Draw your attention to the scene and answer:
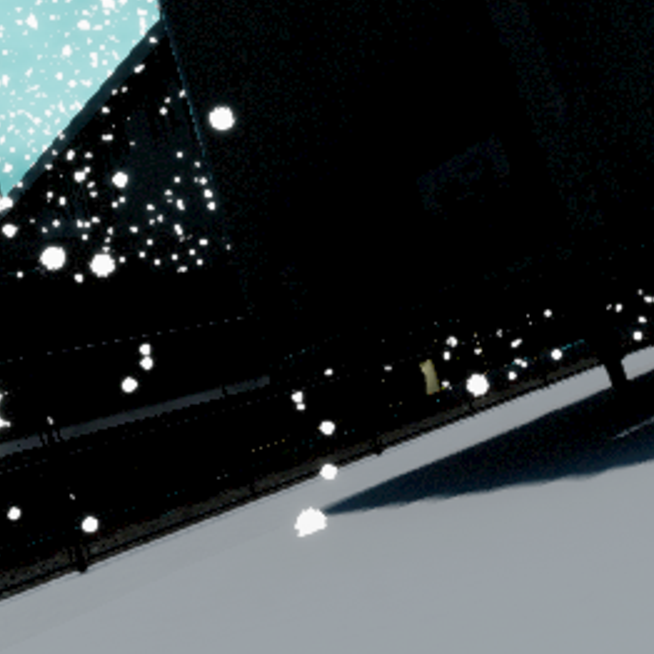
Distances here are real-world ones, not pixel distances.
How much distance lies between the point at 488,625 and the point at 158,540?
7.45 meters

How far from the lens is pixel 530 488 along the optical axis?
3486 mm

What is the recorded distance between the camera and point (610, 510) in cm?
251

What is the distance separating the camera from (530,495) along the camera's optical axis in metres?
3.23

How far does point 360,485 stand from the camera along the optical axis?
9.56 m

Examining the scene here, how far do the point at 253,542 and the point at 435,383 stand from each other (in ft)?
89.0

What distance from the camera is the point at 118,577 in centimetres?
699

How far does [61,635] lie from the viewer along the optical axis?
3.75 metres

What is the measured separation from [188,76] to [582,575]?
14.0ft

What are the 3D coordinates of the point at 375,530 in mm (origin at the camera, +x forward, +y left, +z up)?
(3655, -230, -904)

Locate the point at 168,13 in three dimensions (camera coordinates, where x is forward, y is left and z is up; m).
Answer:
(5.30, 1.05, 2.12)

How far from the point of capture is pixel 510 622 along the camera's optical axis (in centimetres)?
183

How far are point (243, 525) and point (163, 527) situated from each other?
825 mm

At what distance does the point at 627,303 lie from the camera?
689 centimetres

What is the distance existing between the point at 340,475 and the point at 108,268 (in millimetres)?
6553

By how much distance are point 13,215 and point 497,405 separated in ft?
115

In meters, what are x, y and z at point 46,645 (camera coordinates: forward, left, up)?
(3.61, 1.20, -1.36)

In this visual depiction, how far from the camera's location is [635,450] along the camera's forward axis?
3518mm
